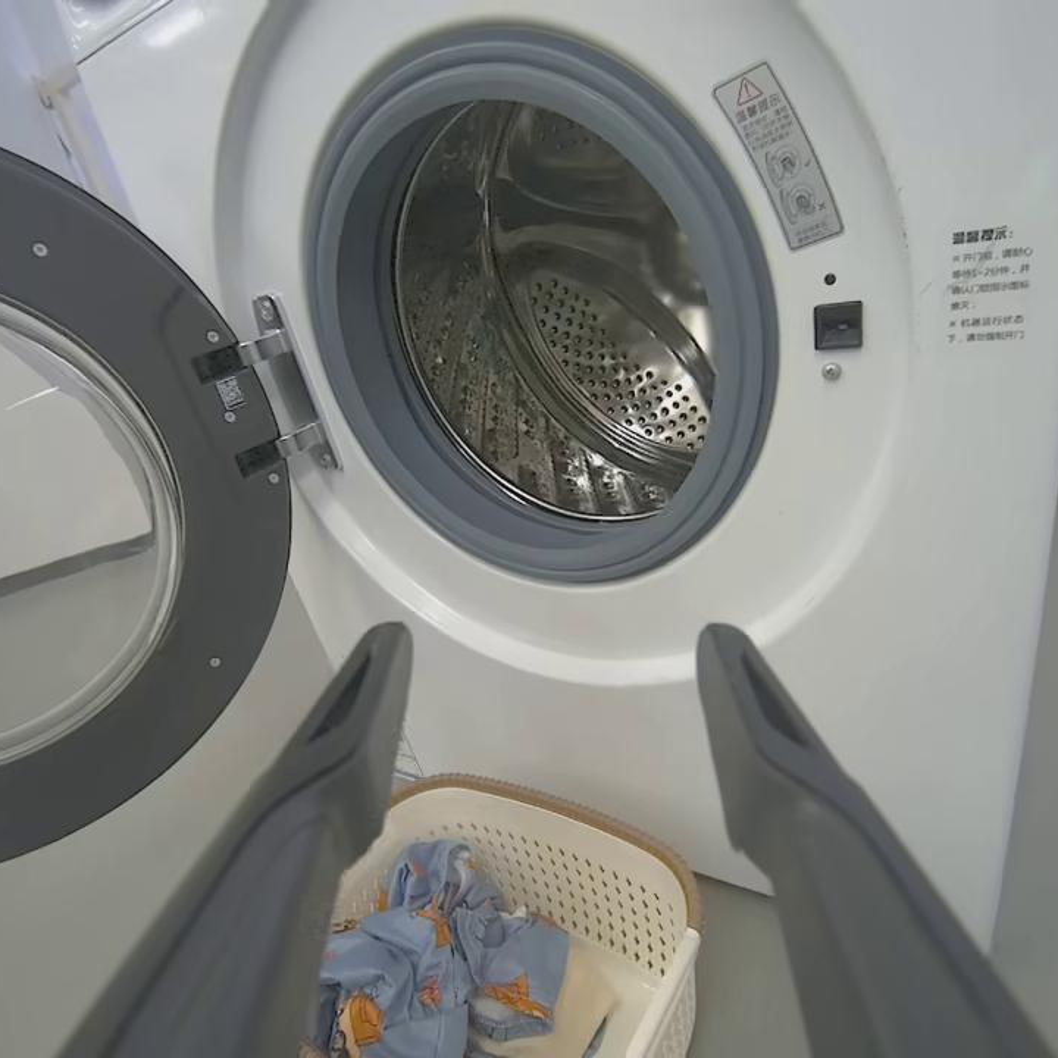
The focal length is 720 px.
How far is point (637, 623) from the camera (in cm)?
48.9
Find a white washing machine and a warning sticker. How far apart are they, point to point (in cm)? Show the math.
White washing machine: at (613, 387), depth: about 73.8 cm
Warning sticker: at (750, 97), depth: about 30.0 cm
Difference in the image plane: about 3.8 cm
Depth difference = 73.8 - 30.0 = 43.8 cm
Distance = sqrt(difference in the image plane^2 + depth difference^2) = sqrt(3.8^2 + 43.8^2) = 44.0 cm
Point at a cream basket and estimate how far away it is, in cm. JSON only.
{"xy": [573, 864], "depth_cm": 53.0}
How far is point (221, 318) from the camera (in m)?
0.484
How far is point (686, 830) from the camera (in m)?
0.541
